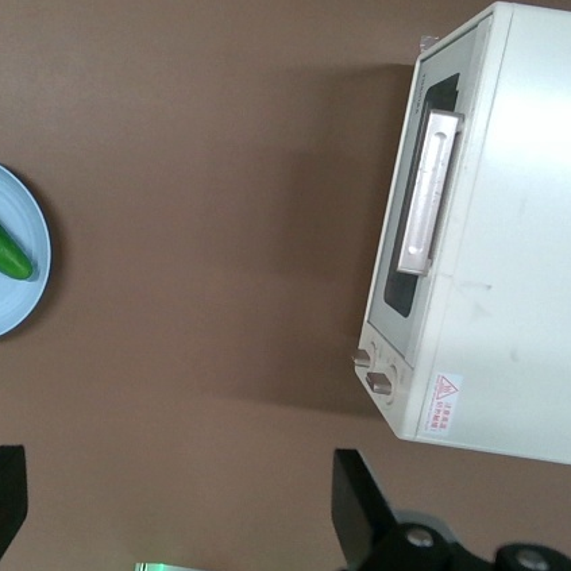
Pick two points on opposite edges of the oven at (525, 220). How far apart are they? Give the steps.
True span ≈ 35.4 cm
Opposite edges: (490, 453), (557, 11)
Span in pixels = √((557 - 490)² + (453 - 11)²) = 447 px
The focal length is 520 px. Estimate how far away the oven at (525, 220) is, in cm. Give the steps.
Depth = focal length · true span / span in pixels = 520 · 35.4 / 447 = 41.2 cm
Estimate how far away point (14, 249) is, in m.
0.590
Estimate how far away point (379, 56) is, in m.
0.586
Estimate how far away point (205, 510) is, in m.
0.679
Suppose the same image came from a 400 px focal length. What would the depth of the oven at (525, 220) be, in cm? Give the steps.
Depth = focal length · true span / span in pixels = 400 · 35.4 / 447 = 31.7 cm
